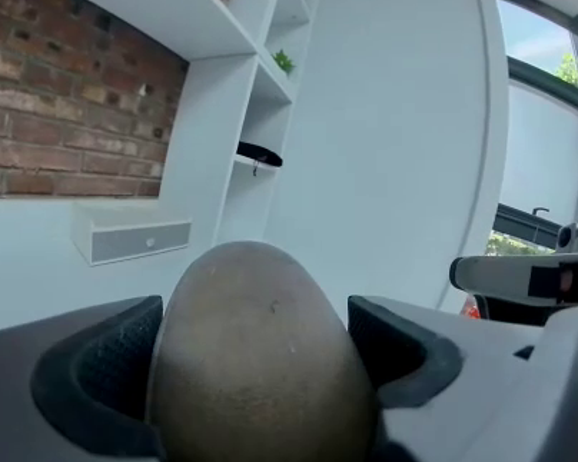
1. depth check: the spot at column 196, row 29 beyond the spot at column 309, row 323?
A. No B. Yes
B
2. Which object lies further away from the lens, the spot at column 193, row 166 or the spot at column 344, row 7?
A. the spot at column 344, row 7 B. the spot at column 193, row 166
A
3. Guess how far the spot at column 319, row 222 is from the lens.
A. 30.9 inches B. 14.2 inches
A
4. What's the range from the camera to the spot at column 145, row 259?
A. 5.0 inches B. 15.3 inches C. 7.2 inches D. 10.5 inches
B
5. Tell me how far into the scene the spot at column 175, row 332 sits, measured from the camera.
A. 1.3 inches B. 2.5 inches
B
